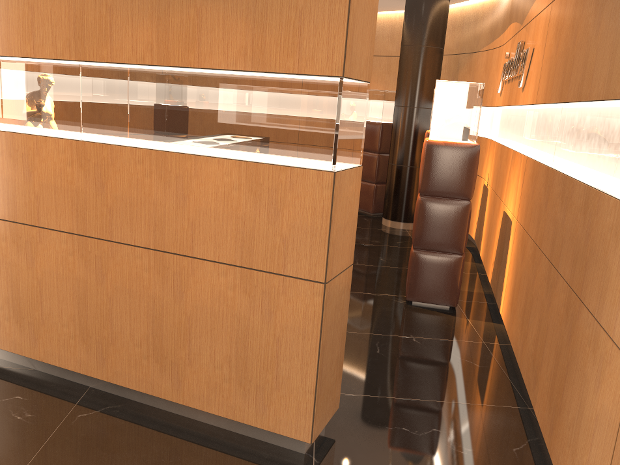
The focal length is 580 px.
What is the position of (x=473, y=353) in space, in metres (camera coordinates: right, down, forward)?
(1.22, 0.91, 4.32)

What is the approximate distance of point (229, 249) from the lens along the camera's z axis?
2816mm

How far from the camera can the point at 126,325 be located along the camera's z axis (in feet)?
10.3

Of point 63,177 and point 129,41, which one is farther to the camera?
point 63,177

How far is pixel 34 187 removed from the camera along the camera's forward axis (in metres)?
3.22

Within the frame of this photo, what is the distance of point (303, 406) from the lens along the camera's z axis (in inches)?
111

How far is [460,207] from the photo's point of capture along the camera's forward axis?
502 centimetres

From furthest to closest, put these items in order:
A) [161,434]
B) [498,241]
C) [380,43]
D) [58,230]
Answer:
1. [380,43]
2. [498,241]
3. [58,230]
4. [161,434]

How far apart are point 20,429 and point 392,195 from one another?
21.1ft

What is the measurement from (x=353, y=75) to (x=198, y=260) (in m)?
1.17

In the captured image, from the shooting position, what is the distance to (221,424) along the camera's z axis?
309 centimetres

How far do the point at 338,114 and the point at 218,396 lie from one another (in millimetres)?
1573

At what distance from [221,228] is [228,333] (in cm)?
54

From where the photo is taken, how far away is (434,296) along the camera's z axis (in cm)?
522

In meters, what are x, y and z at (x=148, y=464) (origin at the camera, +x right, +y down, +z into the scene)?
(-0.77, 1.11, 2.75)

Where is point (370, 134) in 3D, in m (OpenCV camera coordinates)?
(0.97, -1.58, 9.32)

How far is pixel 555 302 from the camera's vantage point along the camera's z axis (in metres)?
3.16

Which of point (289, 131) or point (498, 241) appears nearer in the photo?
point (289, 131)

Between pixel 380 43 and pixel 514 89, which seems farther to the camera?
pixel 380 43

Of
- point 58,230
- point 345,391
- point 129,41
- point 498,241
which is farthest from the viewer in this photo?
point 498,241

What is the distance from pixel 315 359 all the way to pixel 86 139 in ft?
5.41

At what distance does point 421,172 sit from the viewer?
5.05 metres

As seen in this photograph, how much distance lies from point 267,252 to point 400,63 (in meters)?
6.28
